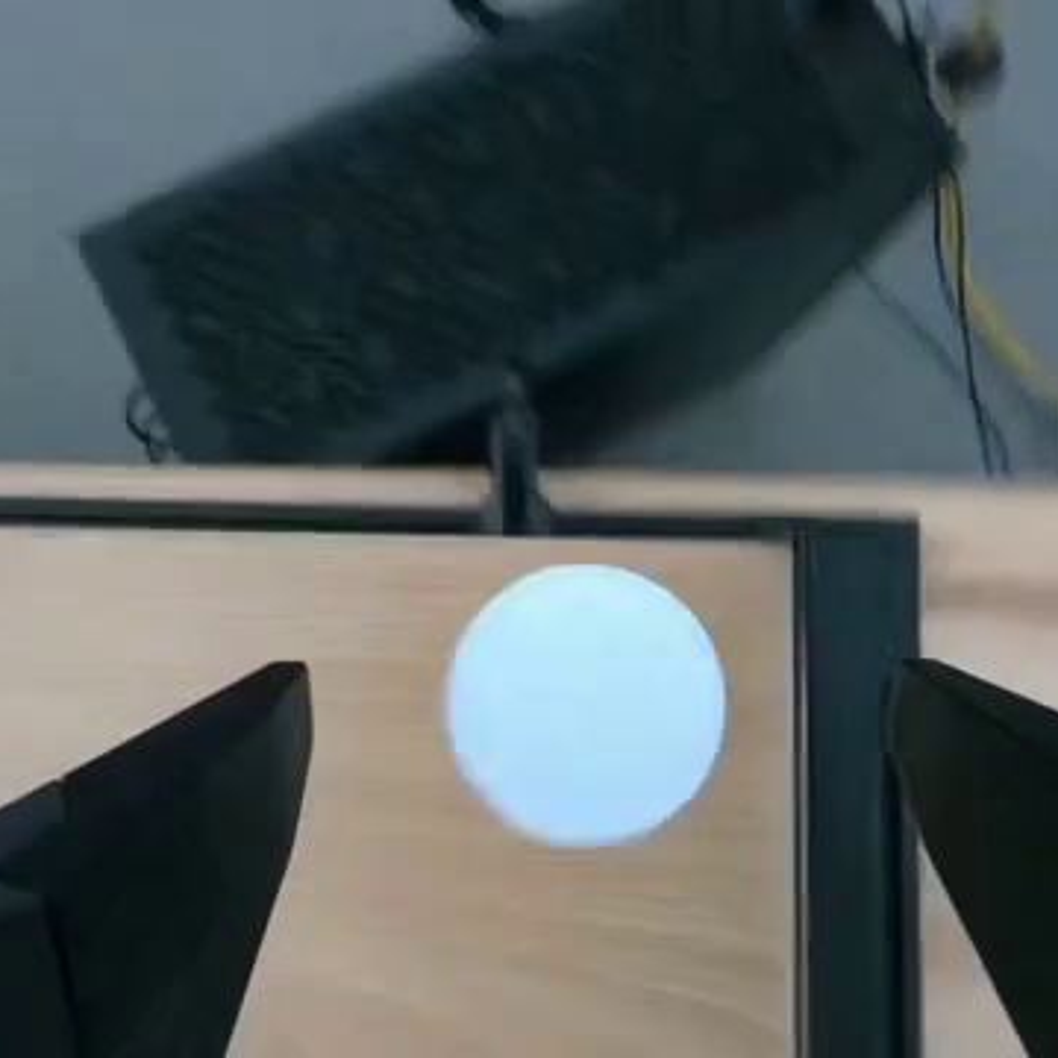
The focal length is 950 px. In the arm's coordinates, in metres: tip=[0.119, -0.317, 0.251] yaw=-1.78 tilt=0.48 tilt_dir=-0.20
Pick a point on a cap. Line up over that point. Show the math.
Cap: at (586, 706)
Spot straight below the gripper: (576, 682)
Error right in the image: about 0.002 m
Error up in the image: about -0.004 m
Image right, in the arm's axes = (cos(yaw), sin(yaw)) = (cos(-1.78), sin(-1.78)) = (-0.208, -0.978)
Image up, in the arm's axes = (-sin(yaw), cos(yaw)) = (0.978, -0.208)
Move = error right * image right + error up * image up = 0.002 * (-0.208, -0.978) + (-0.004) * (0.978, -0.208) = (-0.004, -0.001) m
New position = tip + move = (0.119, -0.317) + (-0.004, -0.001) = (0.115, -0.318) m
Length of the move = sqrt((-0.004)^2 + (-0.001)^2) = 0.004 m
Lined up already (within 0.02 m)? 0.004 < 0.02, so yes
